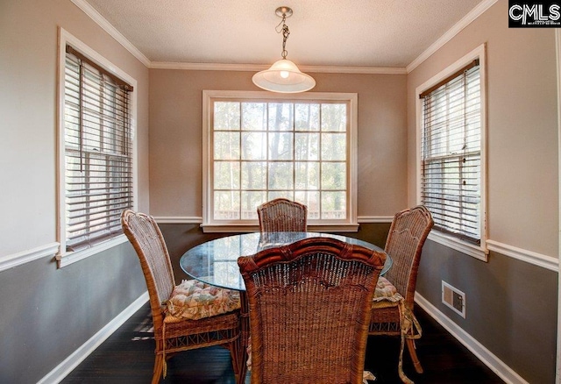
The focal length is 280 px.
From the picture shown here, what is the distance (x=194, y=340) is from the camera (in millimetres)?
1582

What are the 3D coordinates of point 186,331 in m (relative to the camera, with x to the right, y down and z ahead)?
(-0.53, 0.79, 1.56)

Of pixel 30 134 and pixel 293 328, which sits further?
pixel 30 134

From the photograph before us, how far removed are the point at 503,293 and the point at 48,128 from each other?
10.2 feet

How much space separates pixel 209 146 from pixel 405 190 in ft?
7.51

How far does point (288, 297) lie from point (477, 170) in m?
1.93

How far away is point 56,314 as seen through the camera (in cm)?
177

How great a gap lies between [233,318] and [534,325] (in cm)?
176

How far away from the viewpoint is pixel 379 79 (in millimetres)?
3162

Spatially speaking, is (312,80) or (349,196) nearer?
(312,80)

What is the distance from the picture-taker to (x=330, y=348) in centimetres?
107

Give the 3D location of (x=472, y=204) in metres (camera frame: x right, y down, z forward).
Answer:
(1.49, 0.10, 2.16)

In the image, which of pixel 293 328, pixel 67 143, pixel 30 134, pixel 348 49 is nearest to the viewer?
pixel 293 328

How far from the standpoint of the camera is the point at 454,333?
227 centimetres

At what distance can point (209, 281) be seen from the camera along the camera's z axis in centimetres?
143

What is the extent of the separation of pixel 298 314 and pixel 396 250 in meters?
1.29

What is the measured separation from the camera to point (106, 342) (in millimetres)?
2188

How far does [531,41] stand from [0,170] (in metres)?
3.01

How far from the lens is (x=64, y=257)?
71.4 inches

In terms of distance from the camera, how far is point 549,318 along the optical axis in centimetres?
153

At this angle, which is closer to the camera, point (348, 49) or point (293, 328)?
point (293, 328)

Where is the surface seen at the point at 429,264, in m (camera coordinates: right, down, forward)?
(1.46, 0.71, 2.73)

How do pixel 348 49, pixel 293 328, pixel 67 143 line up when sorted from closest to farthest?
1. pixel 293 328
2. pixel 67 143
3. pixel 348 49
